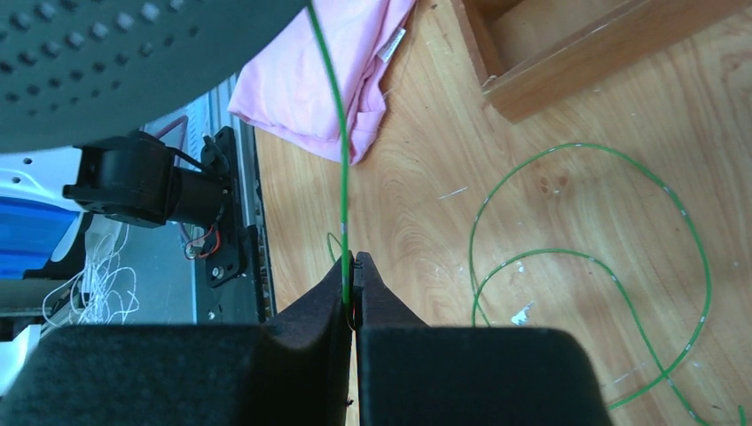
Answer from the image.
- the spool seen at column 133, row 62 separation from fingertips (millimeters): 104
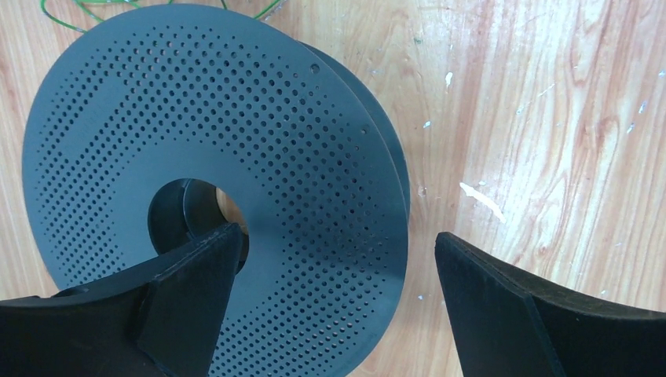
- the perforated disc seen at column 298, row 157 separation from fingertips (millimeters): 38
